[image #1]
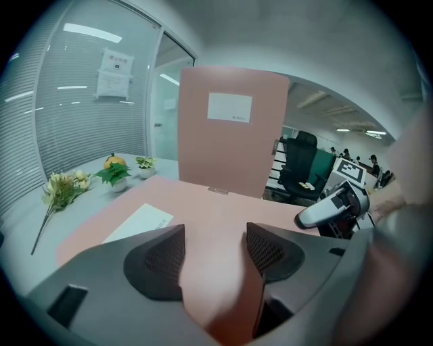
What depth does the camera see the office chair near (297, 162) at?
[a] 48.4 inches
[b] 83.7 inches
[a]

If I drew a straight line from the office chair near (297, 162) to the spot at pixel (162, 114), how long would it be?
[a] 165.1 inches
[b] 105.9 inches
[b]

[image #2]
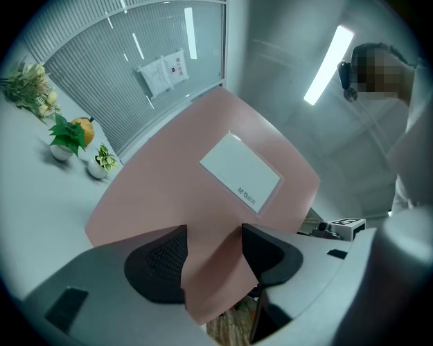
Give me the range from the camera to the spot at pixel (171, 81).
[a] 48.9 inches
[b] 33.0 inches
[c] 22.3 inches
[b]

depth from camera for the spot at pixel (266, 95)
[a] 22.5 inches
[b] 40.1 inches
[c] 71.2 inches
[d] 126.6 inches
[c]

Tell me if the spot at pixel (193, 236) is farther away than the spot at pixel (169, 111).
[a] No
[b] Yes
[a]

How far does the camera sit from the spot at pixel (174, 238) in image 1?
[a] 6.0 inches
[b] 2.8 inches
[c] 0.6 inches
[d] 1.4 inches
[b]

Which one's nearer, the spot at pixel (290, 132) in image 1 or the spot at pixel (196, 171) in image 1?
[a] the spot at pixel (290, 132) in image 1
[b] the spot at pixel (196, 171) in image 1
[b]

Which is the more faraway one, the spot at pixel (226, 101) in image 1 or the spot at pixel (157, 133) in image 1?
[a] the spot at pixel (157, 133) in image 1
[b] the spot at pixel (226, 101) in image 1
[a]

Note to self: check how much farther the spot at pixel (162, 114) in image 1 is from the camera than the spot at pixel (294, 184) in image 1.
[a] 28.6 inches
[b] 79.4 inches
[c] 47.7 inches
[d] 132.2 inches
[a]

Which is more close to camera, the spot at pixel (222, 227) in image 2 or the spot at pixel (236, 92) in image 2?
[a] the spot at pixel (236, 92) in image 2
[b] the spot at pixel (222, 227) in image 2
[b]

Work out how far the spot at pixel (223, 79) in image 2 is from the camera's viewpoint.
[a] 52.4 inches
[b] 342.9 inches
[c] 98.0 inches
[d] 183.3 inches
[a]

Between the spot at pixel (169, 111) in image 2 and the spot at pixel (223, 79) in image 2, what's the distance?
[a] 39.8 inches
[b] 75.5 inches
[a]

